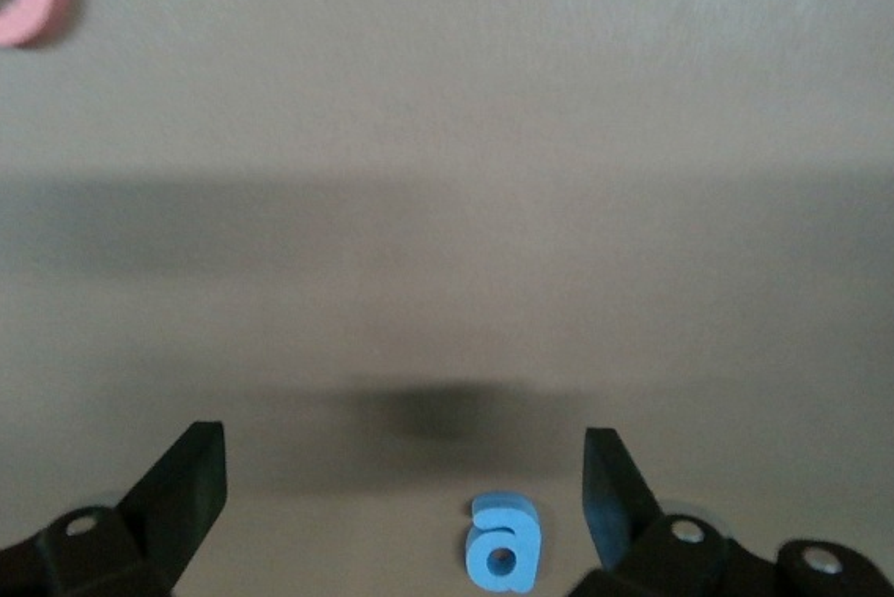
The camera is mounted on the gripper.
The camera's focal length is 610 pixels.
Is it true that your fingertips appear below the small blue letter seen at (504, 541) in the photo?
No
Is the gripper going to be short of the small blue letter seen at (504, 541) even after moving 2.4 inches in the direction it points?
No
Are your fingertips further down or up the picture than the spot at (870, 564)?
Up
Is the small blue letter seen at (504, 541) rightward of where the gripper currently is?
Yes
